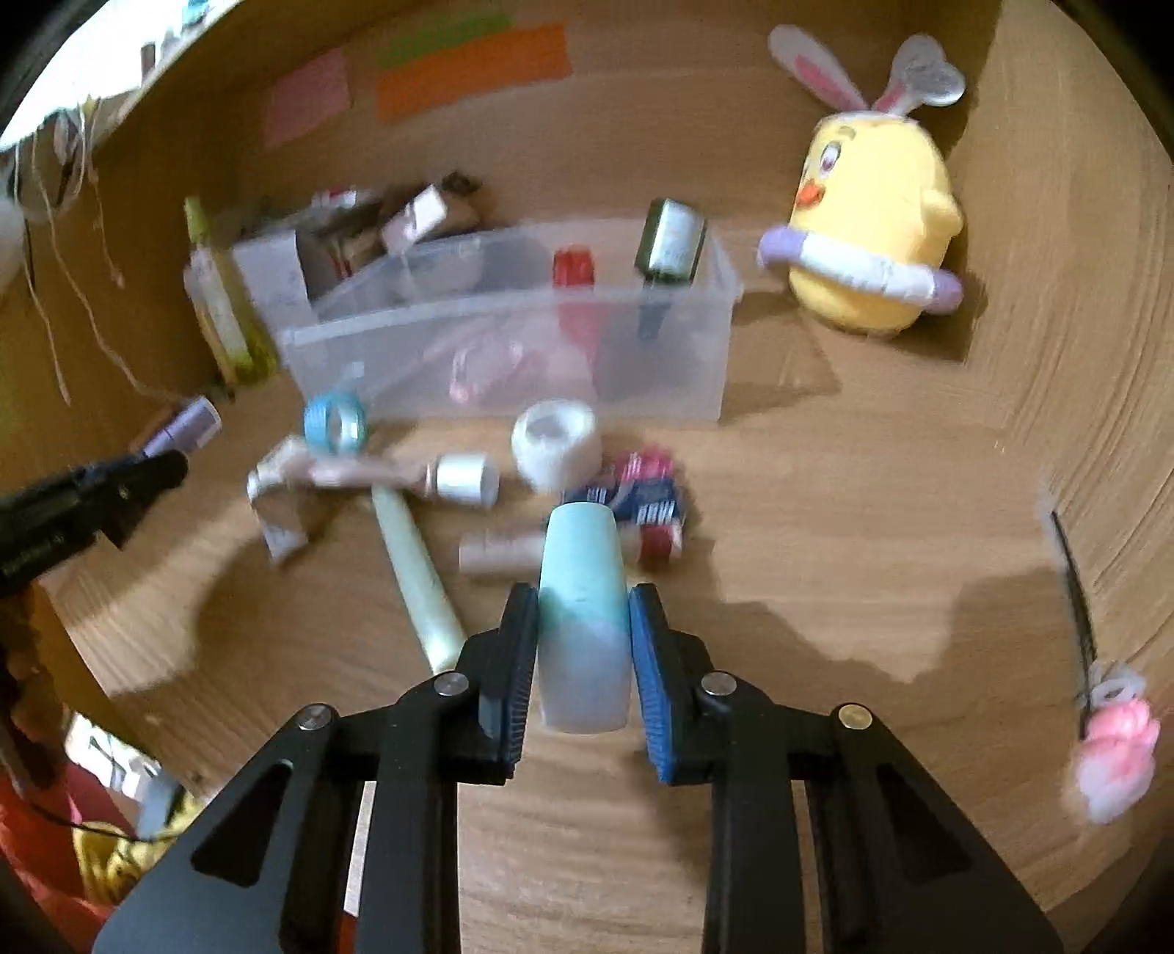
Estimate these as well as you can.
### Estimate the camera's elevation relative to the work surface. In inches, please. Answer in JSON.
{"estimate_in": 5.6}

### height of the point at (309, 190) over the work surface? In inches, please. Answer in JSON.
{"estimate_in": 6.8}

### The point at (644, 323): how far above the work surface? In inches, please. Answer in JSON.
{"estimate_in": 2.3}

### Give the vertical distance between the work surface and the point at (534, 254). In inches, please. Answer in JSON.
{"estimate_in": 2.2}

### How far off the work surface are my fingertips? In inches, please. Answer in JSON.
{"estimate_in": 1.0}

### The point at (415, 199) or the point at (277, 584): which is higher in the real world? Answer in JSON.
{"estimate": "point at (415, 199)"}

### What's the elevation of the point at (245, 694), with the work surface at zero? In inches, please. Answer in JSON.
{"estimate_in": 0.0}

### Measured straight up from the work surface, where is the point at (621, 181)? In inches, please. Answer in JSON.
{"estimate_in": 3.9}

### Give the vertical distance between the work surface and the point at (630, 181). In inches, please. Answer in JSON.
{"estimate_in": 3.8}

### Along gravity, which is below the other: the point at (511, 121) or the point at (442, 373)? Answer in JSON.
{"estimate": "point at (442, 373)"}

